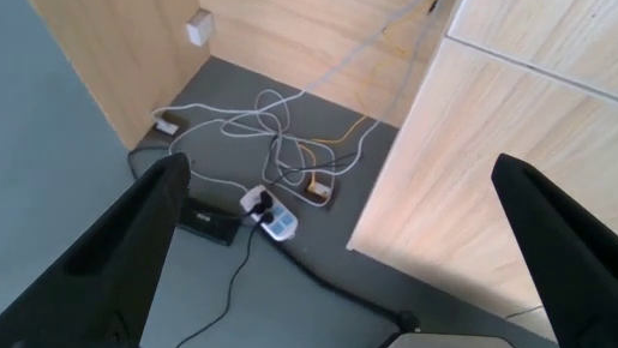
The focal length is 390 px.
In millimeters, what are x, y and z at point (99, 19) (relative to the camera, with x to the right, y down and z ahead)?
(-424, -312, 810)

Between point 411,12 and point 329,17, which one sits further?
point 329,17

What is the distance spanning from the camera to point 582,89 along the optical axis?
38.7 centimetres

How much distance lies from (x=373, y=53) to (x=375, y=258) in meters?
0.491

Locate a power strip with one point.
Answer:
[268,217]

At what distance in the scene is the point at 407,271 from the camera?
910 mm

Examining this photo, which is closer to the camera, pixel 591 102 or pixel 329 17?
pixel 591 102

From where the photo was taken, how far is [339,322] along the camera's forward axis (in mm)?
906

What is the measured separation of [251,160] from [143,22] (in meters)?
0.411

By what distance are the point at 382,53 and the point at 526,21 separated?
0.611 meters

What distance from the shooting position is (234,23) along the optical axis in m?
1.077

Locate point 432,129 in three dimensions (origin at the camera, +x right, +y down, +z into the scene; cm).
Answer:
(16.0, -5.8, 51.3)

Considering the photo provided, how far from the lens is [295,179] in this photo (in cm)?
104.7

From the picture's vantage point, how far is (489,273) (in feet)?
2.498

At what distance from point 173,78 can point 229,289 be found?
588 millimetres

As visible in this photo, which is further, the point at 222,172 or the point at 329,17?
the point at 222,172

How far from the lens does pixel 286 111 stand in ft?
3.728

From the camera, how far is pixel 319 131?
111.3 centimetres
